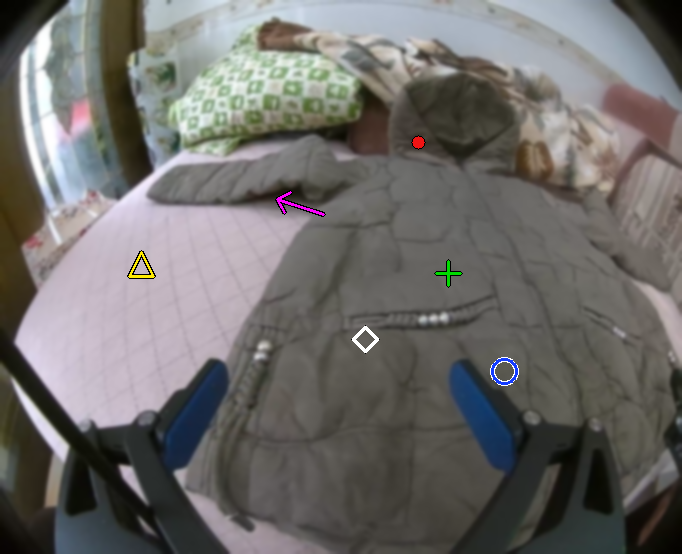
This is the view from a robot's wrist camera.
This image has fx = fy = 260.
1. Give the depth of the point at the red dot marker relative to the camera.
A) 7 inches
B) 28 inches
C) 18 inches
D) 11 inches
C
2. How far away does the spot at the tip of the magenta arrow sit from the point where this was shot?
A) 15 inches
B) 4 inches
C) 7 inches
A
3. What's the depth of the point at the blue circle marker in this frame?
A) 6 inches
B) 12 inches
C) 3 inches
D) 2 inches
A
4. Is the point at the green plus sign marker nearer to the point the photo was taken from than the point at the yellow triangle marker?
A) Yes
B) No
A
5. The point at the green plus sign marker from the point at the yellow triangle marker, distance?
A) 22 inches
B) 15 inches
B
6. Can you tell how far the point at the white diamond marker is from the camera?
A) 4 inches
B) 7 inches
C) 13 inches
B
